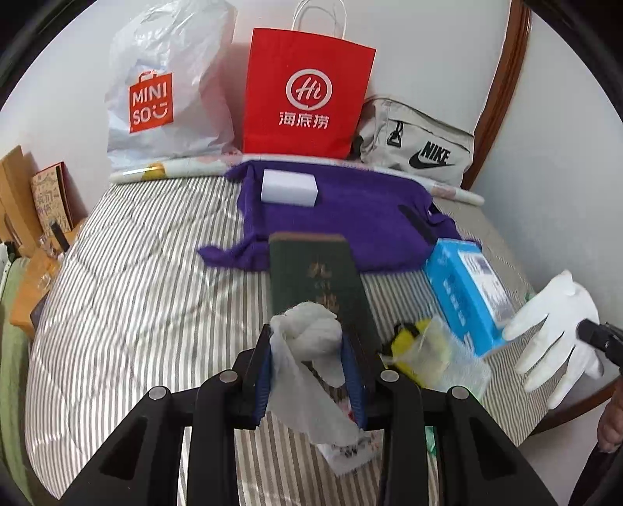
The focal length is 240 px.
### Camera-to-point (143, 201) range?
Roughly 30.8 centimetres.

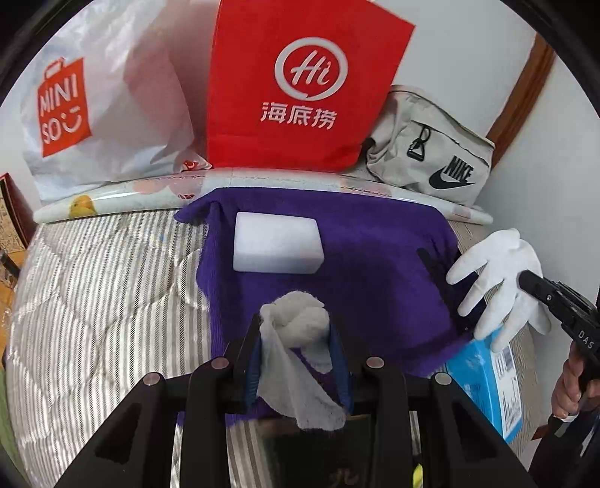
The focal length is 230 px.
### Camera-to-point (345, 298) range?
Roughly 22.6 centimetres.

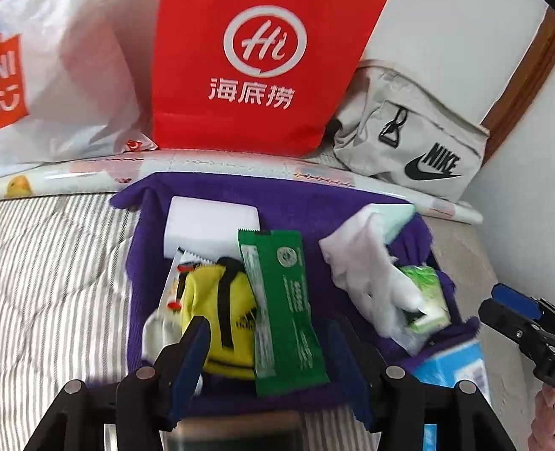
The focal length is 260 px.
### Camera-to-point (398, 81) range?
Roughly 29.9 centimetres.

